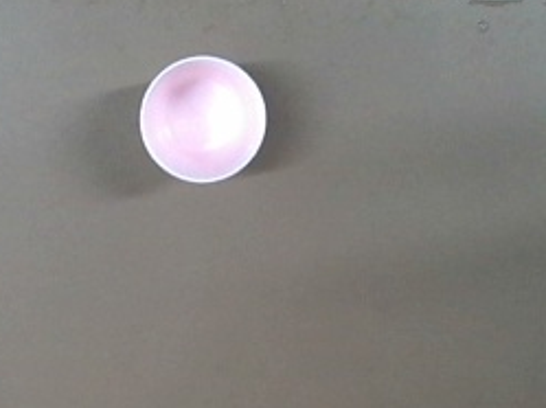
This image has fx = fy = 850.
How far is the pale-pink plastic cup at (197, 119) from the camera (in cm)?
56.4
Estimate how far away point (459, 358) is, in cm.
63.9
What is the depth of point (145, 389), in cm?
65.0
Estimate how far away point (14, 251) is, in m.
0.63
